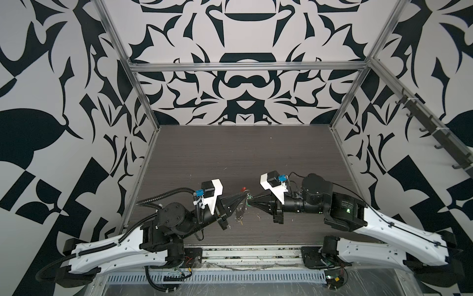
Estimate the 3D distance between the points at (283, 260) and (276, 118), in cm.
81.4
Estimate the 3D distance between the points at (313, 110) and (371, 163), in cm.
44.3
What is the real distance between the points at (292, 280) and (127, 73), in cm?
120.0
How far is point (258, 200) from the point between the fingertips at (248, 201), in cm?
3.7
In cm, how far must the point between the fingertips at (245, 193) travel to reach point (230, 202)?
5.6
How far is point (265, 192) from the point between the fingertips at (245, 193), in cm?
5.8
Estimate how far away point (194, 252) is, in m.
0.759
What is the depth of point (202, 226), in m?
0.492
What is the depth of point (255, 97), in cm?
112.7
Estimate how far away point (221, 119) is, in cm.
124.0
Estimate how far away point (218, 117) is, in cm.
122.9
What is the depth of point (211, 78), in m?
1.019
